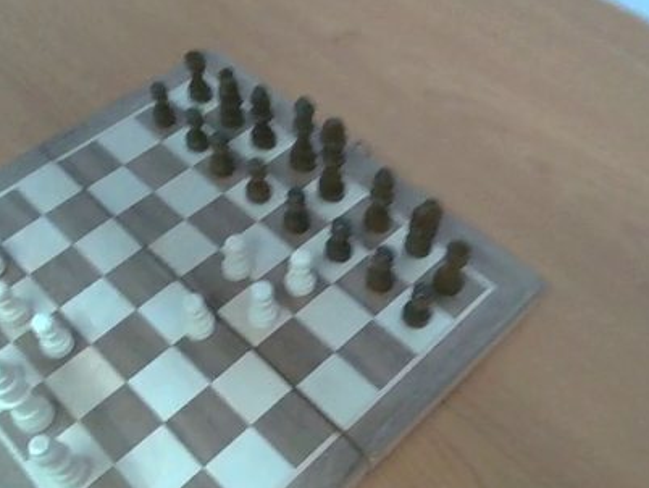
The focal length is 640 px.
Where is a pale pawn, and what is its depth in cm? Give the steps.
Location: (55, 340)
Opposite edges: (32, 317), (68, 353)
Apparent span = sqrt((68 - 32)^2 + (353 - 317)^2) = 51 px
True span ≈ 2.5 cm
Depth = focal length * true span / apparent span = 640 * 2.5 / 51 = 31.4 cm
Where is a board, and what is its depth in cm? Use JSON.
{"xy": [223, 441], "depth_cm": 30.3}
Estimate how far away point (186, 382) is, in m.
0.32
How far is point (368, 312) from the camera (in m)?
0.34
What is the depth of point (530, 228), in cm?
39.8
